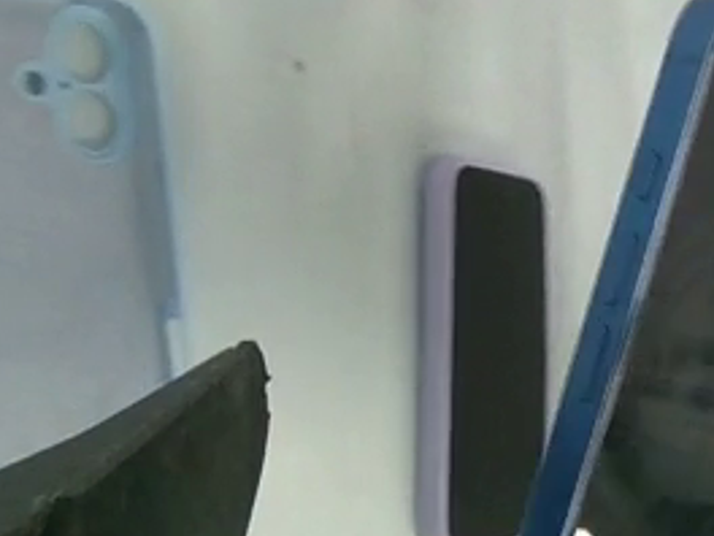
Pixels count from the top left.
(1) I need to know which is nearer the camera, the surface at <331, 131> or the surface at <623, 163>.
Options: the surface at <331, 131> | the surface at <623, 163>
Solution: the surface at <331, 131>
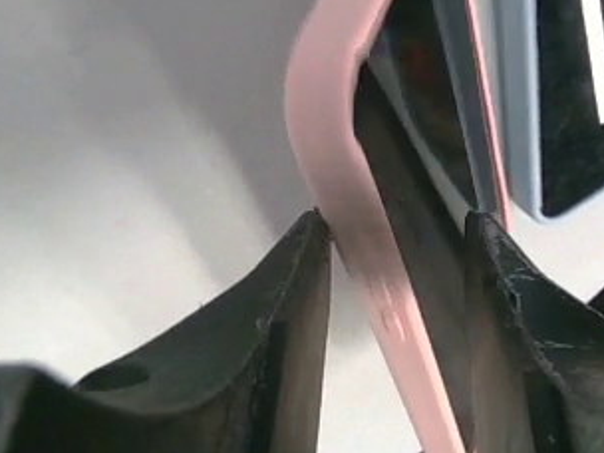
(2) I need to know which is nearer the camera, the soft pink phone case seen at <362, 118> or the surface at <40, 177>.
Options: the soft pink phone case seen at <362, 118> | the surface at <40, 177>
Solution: the soft pink phone case seen at <362, 118>
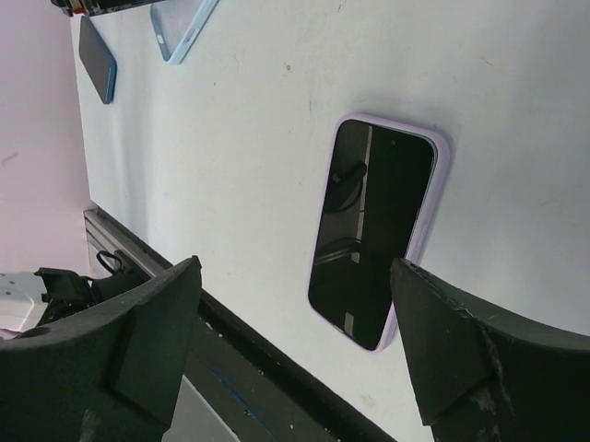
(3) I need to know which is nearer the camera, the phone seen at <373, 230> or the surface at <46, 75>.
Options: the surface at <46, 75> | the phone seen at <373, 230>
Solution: the phone seen at <373, 230>
